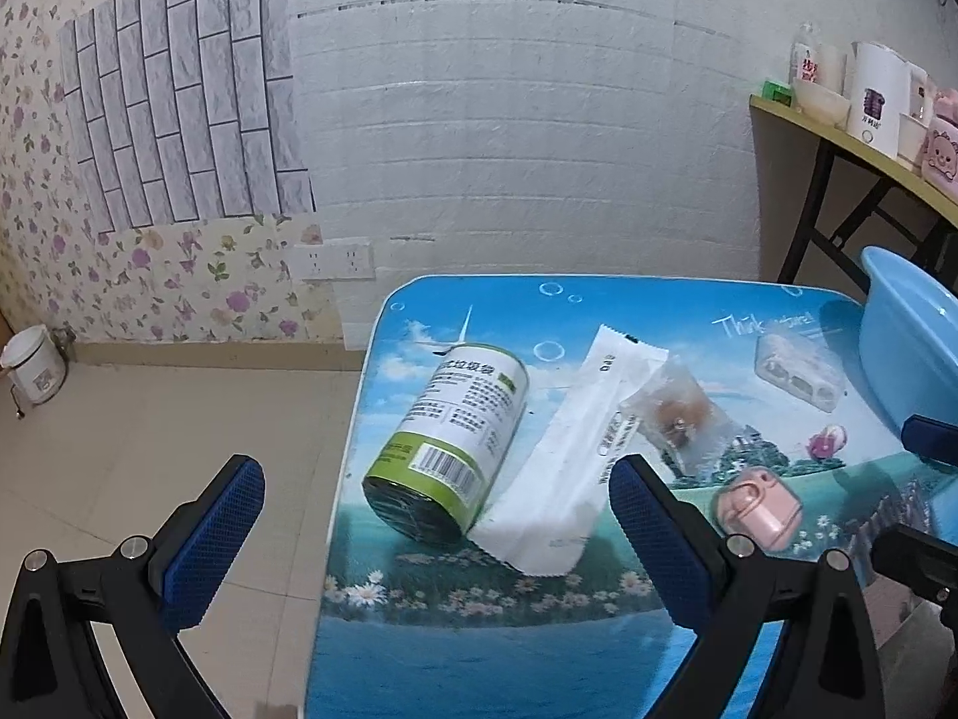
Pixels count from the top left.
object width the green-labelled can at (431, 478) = 46 millimetres
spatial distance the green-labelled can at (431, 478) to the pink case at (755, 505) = 155 millimetres
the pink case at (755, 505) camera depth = 138 millimetres
